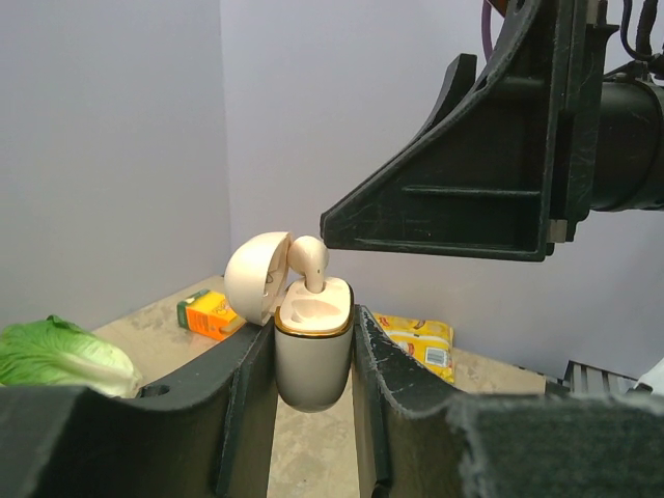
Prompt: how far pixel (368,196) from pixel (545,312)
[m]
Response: As the crow flies, pixel (368,196) to pixel (545,312) is 0.616 meters.

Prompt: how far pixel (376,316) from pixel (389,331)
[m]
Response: As the crow flies, pixel (376,316) to pixel (389,331) is 0.060 meters.

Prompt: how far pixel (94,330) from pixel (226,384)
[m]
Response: As the crow flies, pixel (94,330) to pixel (226,384) is 0.745 meters.

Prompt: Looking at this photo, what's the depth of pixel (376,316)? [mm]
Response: Seen from the camera, pixel (376,316) lies at a depth of 754 millimeters.

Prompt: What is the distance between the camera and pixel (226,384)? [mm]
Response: In this image, the depth of pixel (226,384) is roughly 77 millimeters.

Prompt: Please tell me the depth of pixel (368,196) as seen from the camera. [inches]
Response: In this image, the depth of pixel (368,196) is roughly 6.1 inches.

